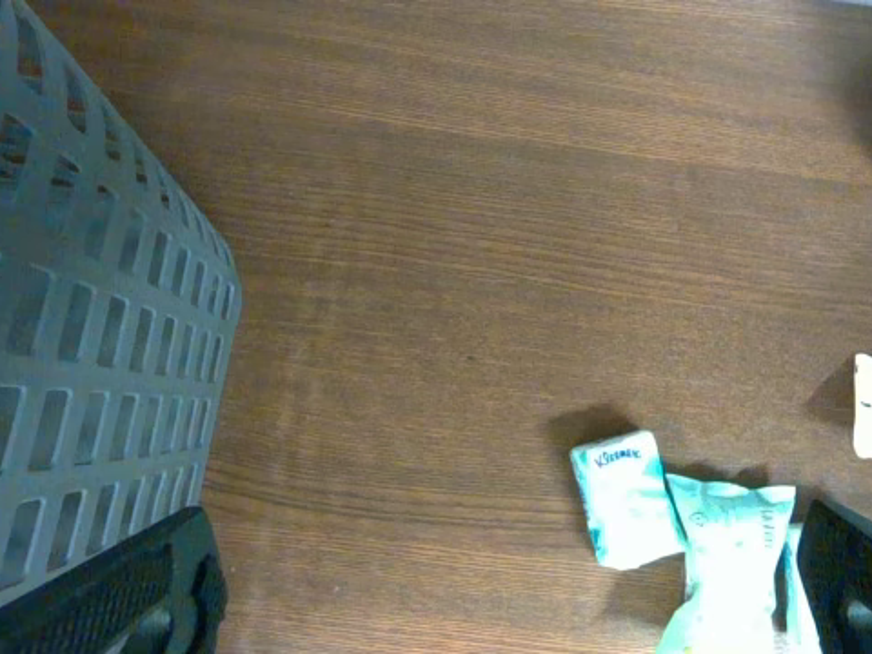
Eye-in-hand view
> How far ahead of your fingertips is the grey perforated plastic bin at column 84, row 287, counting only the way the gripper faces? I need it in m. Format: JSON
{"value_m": 0.127}
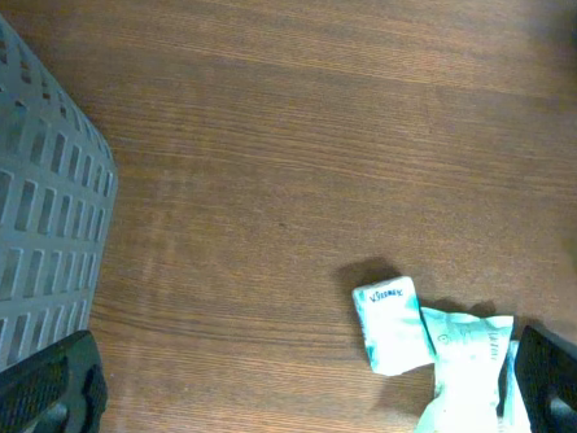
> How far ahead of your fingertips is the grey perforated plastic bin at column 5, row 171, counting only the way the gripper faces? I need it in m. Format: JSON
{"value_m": 0.127}
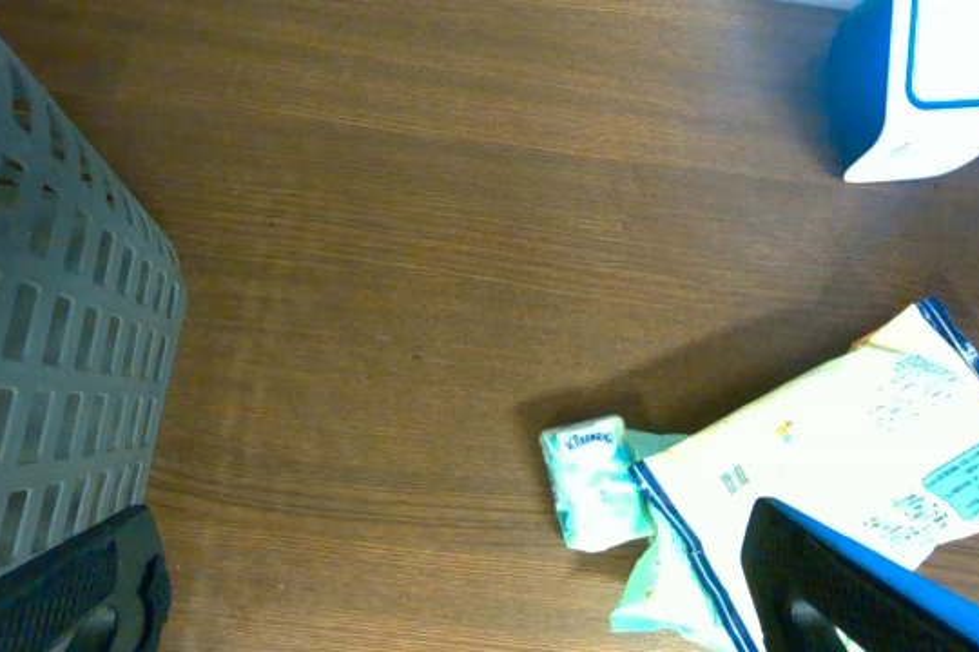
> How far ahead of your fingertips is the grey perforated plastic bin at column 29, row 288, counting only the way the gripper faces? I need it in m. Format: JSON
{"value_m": 0.122}
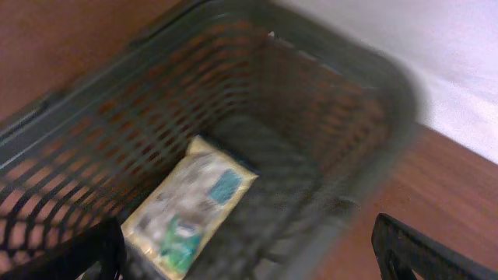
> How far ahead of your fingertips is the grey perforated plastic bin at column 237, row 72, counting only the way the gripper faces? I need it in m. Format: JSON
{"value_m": 0.349}
